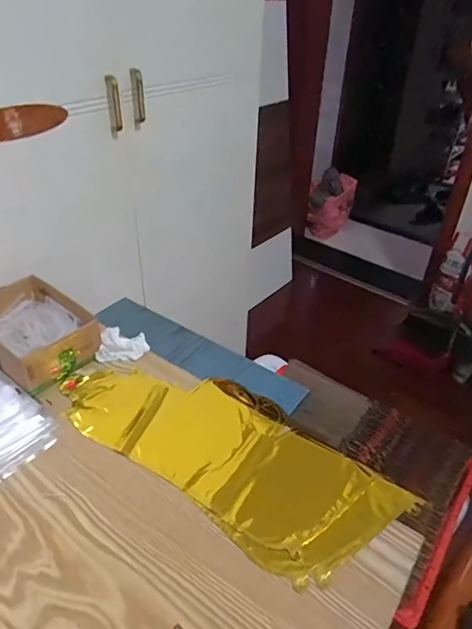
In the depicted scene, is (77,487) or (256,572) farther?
(77,487)

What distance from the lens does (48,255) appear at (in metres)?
1.192

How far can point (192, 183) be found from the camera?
1470 mm

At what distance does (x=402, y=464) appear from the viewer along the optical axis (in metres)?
0.866

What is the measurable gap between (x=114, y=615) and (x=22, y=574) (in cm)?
10.5

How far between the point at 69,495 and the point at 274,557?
0.238 meters

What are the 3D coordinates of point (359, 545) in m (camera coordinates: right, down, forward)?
(0.131, 0.245, 0.486)

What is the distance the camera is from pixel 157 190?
4.967 ft

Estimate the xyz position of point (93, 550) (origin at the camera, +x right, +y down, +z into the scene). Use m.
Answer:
(-0.148, 0.243, 0.472)

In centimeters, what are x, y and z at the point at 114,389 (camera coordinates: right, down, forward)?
(-17.6, 10.8, 66.4)

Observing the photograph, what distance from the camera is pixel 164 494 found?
52.5 cm

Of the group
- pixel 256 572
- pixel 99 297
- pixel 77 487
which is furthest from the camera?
pixel 99 297

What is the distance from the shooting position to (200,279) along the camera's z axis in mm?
1691

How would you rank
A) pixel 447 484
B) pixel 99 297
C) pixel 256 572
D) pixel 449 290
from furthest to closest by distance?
pixel 449 290 → pixel 99 297 → pixel 447 484 → pixel 256 572

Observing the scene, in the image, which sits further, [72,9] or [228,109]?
[228,109]

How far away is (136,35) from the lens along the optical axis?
1306 mm

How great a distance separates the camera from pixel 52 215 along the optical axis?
1.128 m

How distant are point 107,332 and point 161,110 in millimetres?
932

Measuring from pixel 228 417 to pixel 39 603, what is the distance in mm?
287

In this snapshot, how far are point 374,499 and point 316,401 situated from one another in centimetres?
44.1

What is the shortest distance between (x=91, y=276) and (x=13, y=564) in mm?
864

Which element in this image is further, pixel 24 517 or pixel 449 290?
pixel 449 290

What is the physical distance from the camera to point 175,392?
0.645 m
